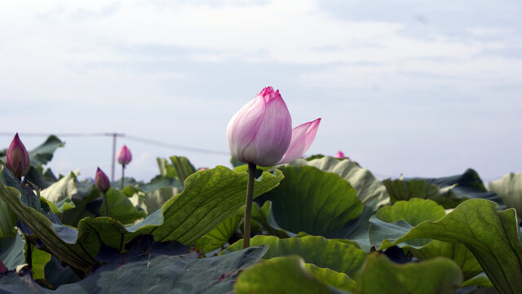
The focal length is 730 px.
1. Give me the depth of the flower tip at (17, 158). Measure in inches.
Approximately 59.8 in.
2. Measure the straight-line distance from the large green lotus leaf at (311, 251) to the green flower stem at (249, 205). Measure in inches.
Approximately 7.8 in.
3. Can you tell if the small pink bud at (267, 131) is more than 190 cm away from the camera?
No.
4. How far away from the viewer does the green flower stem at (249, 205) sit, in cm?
Approximately 125.8 cm.
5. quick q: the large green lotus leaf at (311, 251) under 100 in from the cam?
Yes.
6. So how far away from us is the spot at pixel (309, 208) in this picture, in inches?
Approximately 80.7 in.
